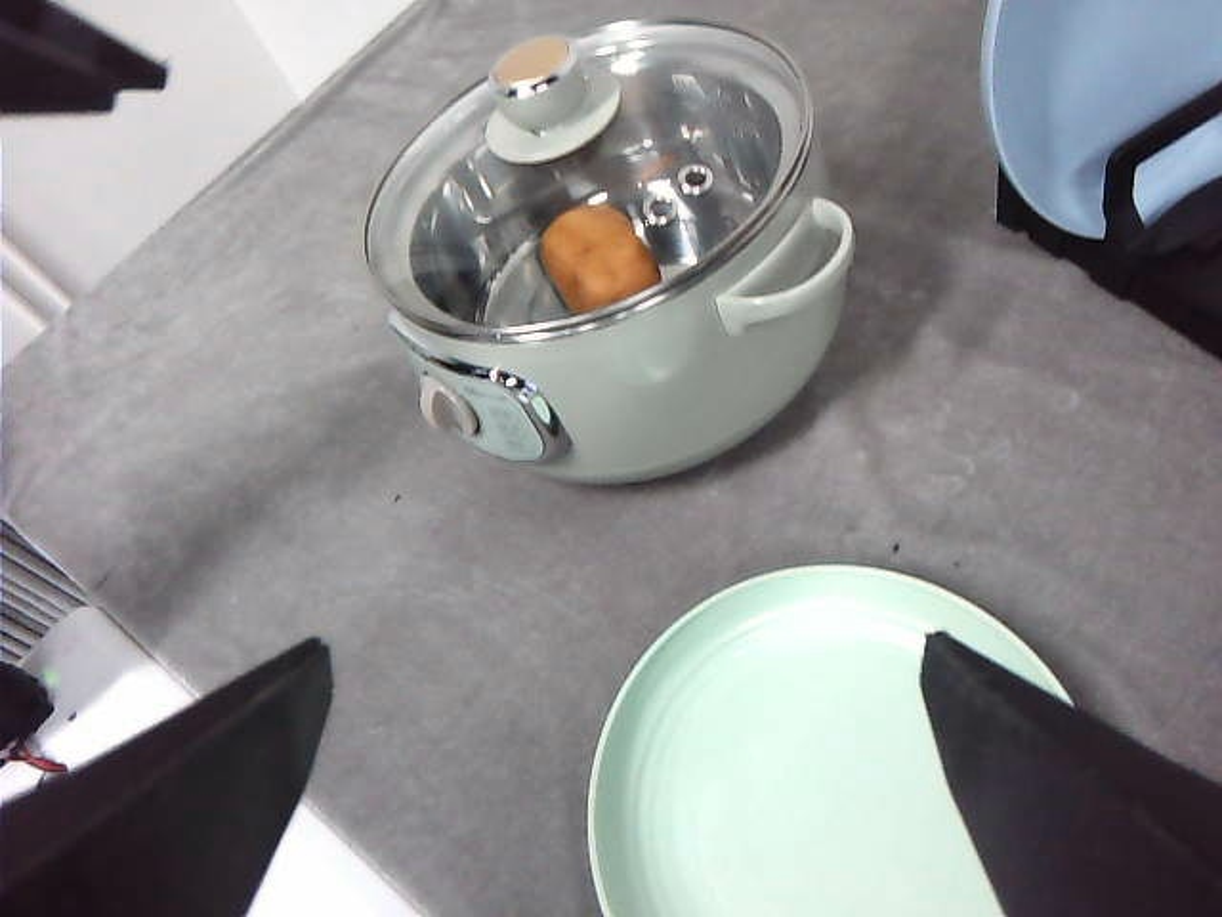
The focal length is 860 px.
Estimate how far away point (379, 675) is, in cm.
46.6
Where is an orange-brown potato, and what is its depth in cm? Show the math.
Position in the image: (596, 258)
Edge pixels: (550, 278), (635, 235)
Span in the image = sqrt((635 - 550)**2 + (278 - 235)**2) = 95 px
Real span ~ 5.5 cm
Distance from the camera = focal length * real span / span in the image = 860 * 5.5 / 95 = 49.8 cm
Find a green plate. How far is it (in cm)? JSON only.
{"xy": [766, 782], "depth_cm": 36.7}
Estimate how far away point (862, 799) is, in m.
0.353
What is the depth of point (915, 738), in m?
0.359
